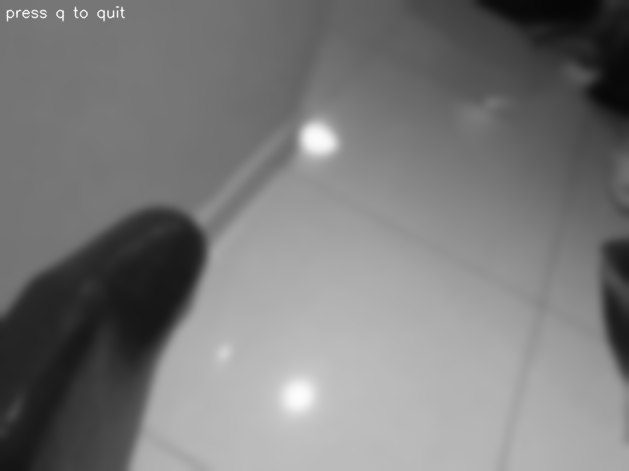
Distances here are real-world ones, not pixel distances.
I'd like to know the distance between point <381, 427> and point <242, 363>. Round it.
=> About 0.21 meters.
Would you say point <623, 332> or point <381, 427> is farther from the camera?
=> Point <381, 427>.
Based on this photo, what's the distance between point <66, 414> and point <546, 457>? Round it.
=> About 0.99 meters.
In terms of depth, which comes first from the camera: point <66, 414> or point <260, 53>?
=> Point <66, 414>.
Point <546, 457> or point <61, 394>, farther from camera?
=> Point <546, 457>.
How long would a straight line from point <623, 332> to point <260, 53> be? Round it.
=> About 0.81 meters.
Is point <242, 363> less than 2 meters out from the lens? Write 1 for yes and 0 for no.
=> 1
